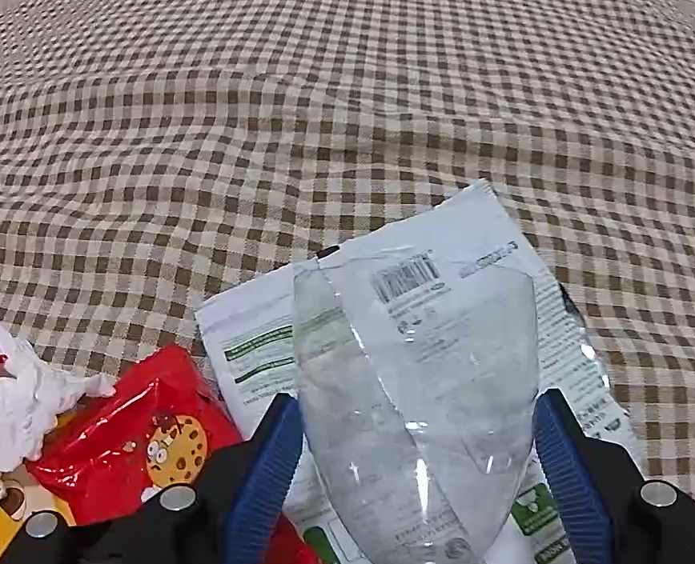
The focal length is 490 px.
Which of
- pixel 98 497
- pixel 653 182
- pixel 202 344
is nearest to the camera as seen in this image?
pixel 98 497

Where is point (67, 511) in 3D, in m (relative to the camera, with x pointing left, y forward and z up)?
(0.087, 0.120, -0.068)

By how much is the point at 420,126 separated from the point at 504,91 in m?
0.07

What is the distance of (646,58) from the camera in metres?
0.30

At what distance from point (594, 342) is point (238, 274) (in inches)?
5.40

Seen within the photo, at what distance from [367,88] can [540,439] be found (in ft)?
0.67

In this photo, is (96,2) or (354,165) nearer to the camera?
(354,165)

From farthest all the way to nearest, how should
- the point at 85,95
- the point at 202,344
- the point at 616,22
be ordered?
1. the point at 616,22
2. the point at 85,95
3. the point at 202,344

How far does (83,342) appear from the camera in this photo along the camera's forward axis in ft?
0.55

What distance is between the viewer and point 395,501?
111 mm

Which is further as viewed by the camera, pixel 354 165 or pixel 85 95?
pixel 85 95

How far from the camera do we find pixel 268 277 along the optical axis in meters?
0.18

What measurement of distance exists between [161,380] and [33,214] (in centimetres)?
12.5

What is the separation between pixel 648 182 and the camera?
215mm

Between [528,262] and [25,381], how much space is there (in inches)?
7.21

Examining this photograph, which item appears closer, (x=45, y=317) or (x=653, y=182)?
(x=45, y=317)

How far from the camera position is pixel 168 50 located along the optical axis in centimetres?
28.2

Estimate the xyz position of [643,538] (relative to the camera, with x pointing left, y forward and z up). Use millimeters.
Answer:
(-46, 61, -42)

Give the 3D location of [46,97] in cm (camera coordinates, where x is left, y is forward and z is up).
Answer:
(19.3, 25.2, 11.2)

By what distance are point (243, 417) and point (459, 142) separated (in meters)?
0.16

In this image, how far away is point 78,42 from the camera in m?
0.30

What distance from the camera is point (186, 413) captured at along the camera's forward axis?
13.4 cm

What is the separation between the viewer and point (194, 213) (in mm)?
201
